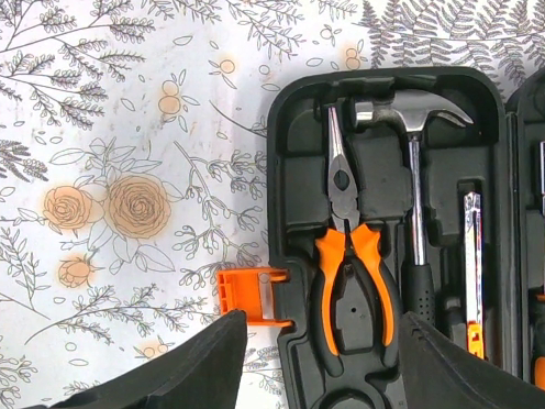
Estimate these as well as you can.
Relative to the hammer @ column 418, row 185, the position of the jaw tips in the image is lower.
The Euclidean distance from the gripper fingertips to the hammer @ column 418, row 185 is 14 cm.
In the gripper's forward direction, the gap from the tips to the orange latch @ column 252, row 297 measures 8 cm.
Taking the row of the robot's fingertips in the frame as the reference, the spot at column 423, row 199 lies above it.
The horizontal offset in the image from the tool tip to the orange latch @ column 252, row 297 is 5 cm left.
